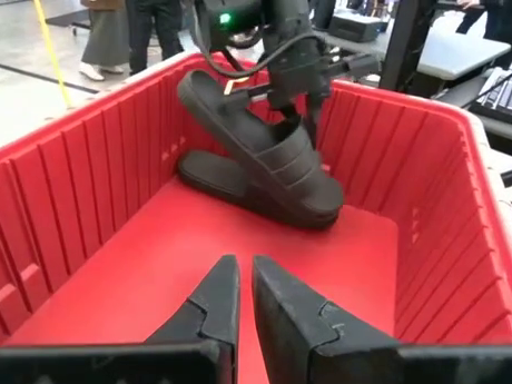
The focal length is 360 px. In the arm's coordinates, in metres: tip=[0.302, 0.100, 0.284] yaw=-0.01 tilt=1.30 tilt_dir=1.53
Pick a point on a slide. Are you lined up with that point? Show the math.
Slide: at (259, 156)
Spot straight below the gripper: below the picture
Error right in the picture ≈ 0.057 m
Error up in the picture ≈ 0.295 m
Picture right, in the arm's axes = (cos(yaw), sin(yaw)) = (cos(-0.01), sin(-0.01)) = (1.000, -0.010)
Picture up, in the arm's axes = (-sin(yaw), cos(yaw)) = (0.010, 1.000)
Move = error right * picture right + error up * picture up = 0.057 * (1.000, -0.010) + 0.295 * (0.010, 1.000) = (0.060, 0.294) m
New position = tip + move = (0.302, 0.100) + (0.060, 0.294) = (0.362, 0.394) m
Length of the move = sqrt(0.060^2 + 0.294^2) = 0.300 m
Lined up (within 0.02 m)? 0.300 >= 0.02, so no
